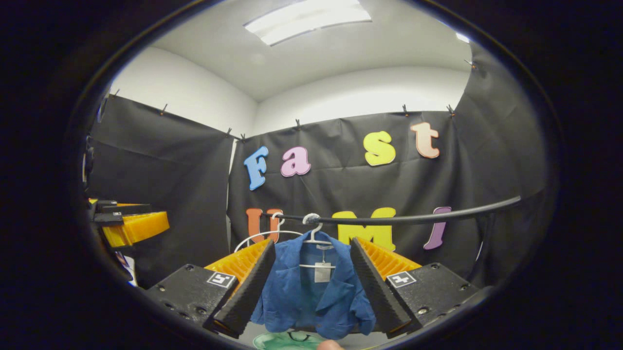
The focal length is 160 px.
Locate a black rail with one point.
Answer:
(413, 219)

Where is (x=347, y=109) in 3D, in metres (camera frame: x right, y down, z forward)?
(0.356, -0.813, 1.438)

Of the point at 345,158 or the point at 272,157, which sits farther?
the point at 272,157

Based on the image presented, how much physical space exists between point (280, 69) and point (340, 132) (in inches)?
64.43

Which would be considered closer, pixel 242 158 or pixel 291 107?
pixel 242 158

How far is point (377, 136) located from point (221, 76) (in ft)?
7.584

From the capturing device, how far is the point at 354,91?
150.3cm

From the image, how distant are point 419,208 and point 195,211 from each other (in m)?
1.313

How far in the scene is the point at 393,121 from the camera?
3.006 ft

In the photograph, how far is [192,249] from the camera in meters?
0.645

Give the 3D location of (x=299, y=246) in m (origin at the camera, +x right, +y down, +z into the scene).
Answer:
(-0.036, 0.208, 0.389)

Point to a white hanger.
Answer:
(314, 228)

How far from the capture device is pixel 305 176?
0.954 metres

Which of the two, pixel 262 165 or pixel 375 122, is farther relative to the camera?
pixel 262 165

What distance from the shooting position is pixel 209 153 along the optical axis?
0.906 m

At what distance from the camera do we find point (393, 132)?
0.891 metres

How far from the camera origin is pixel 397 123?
0.905 metres

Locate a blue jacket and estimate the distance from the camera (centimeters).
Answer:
[311, 296], 36.4 centimeters

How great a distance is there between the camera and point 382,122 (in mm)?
932

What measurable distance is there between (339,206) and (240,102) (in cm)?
216.3
